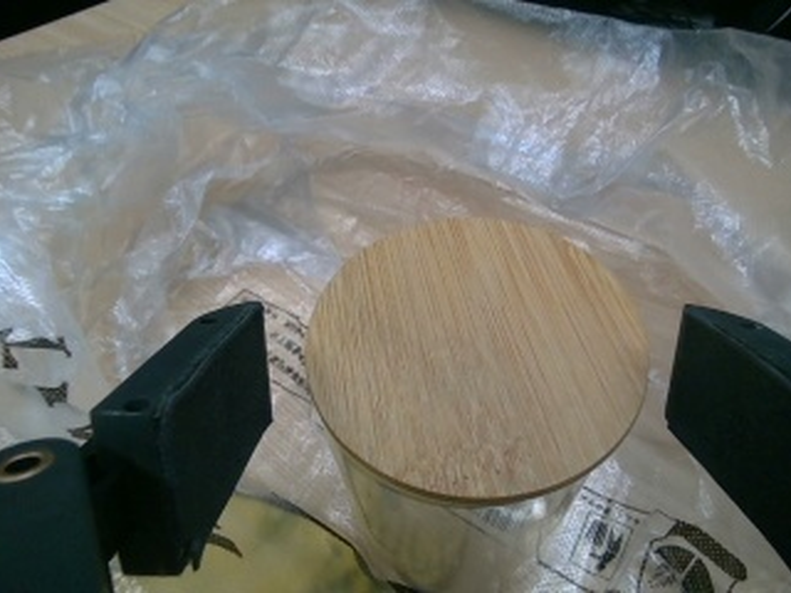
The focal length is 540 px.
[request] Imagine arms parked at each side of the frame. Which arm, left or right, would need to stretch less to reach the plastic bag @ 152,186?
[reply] left
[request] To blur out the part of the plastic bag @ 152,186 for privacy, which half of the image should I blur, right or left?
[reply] left
